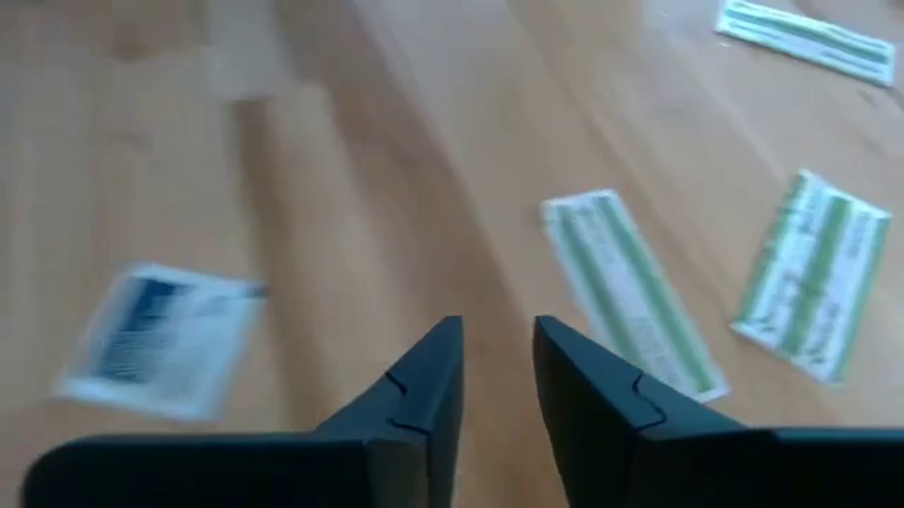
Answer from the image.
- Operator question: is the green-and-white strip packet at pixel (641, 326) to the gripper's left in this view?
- No
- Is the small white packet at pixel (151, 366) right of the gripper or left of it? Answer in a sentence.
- Pretty sure it's left.
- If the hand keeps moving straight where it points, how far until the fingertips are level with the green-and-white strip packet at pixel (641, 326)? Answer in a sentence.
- That'd be 5.3 cm.
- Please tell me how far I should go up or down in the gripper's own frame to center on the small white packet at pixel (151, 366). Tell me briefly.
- Around 3.4 cm down, I think.
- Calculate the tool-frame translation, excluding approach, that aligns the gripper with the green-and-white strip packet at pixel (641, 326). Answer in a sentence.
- Move 5.6 cm right and 2.8 cm down.
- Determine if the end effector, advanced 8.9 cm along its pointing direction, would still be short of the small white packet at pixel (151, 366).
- No
